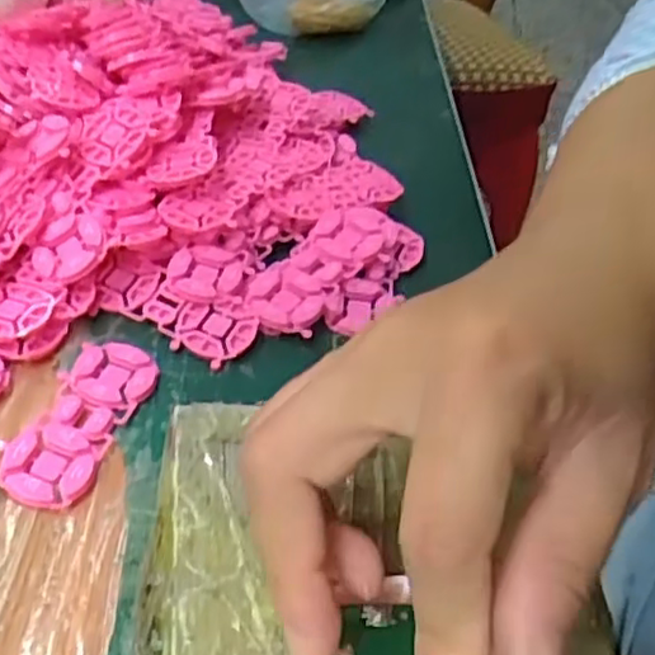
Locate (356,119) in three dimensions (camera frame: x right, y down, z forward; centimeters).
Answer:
(1.4, -11.5, 45.2)

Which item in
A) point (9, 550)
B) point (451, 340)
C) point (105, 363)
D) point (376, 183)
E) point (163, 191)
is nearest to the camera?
point (451, 340)

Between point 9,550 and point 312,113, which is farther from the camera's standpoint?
point 312,113

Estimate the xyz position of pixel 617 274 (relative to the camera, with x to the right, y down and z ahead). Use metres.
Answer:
(0.069, -0.012, 0.202)

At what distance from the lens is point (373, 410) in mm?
180

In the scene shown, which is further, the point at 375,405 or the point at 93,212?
the point at 93,212

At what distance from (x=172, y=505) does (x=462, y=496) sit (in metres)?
0.098

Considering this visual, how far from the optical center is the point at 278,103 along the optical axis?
41.0cm

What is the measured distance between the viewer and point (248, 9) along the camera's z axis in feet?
1.661

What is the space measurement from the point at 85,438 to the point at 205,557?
0.235 feet

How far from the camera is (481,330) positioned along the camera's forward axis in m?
0.170

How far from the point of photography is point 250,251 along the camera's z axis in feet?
1.127

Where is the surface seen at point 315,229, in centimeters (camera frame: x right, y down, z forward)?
(-0.6, -4.3, 35.1)

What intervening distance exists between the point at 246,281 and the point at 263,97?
4.91 inches

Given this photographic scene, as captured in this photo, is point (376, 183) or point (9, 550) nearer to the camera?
point (9, 550)

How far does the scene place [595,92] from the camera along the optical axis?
295mm

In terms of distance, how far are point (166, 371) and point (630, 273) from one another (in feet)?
0.543

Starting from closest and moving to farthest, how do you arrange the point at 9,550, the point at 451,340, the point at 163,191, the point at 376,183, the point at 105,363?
1. the point at 451,340
2. the point at 9,550
3. the point at 105,363
4. the point at 163,191
5. the point at 376,183

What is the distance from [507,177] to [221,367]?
3.142 ft

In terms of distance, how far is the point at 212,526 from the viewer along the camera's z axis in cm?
22.3

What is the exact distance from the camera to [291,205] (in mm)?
358

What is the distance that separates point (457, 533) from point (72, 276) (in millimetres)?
191

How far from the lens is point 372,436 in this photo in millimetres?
181
